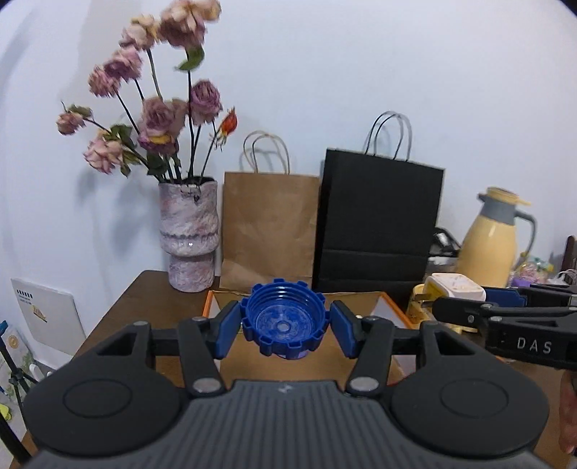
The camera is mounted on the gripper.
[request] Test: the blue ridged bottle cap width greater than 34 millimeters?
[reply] yep
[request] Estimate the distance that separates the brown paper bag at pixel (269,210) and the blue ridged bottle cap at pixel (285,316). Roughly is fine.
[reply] 423 millimeters
